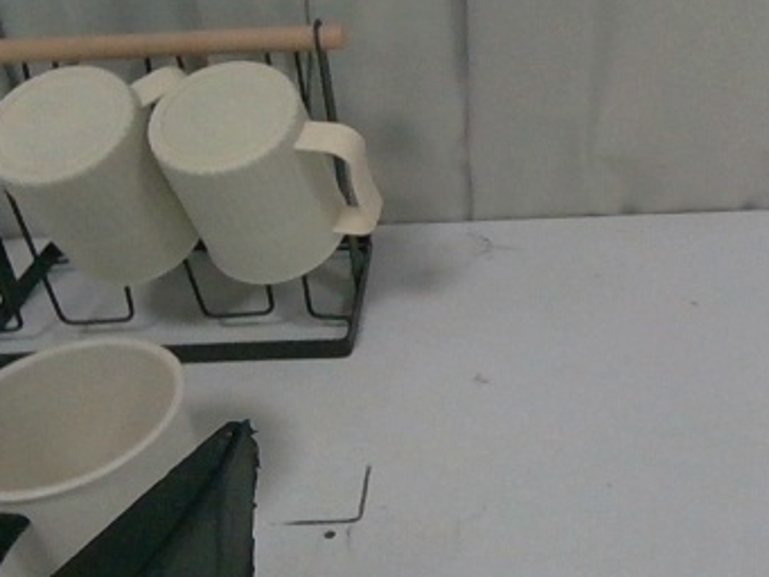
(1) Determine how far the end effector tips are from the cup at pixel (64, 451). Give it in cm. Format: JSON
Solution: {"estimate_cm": 38}
